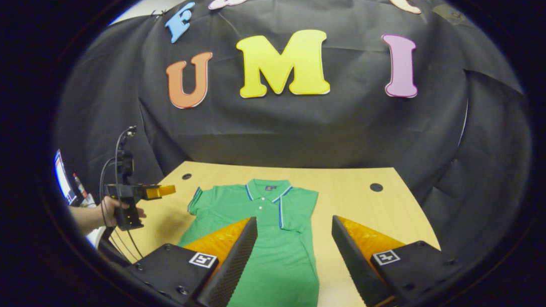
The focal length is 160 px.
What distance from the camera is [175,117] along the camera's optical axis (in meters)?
0.716

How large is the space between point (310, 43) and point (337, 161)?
571mm

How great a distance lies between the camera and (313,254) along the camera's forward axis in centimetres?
31.8

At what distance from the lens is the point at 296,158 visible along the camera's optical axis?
0.699 meters

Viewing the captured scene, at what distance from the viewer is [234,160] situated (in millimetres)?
782

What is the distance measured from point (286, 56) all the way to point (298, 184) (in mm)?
565

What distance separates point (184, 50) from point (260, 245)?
38.47 inches

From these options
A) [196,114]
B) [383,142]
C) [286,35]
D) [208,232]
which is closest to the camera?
[208,232]

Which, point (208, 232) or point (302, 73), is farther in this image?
point (302, 73)

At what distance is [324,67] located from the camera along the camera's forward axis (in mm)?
483

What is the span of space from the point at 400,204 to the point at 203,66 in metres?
1.016

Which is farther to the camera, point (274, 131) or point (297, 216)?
point (274, 131)

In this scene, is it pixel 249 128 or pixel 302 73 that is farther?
pixel 249 128

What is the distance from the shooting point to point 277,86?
56.0cm

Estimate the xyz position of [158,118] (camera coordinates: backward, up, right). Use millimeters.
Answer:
(-735, 222, -673)

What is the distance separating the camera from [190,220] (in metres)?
0.454

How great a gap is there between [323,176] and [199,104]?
66.7 cm

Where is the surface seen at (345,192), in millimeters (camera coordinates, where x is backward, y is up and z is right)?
(-530, -164, 262)

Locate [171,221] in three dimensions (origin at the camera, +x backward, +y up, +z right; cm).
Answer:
(-43.9, -27.3, -36.9)

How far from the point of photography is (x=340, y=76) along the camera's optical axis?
48.2 cm

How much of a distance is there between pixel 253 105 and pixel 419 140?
29.80 inches

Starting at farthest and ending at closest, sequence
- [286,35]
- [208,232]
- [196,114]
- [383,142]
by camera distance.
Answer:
[196,114]
[383,142]
[286,35]
[208,232]

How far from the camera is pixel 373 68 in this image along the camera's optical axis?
425mm
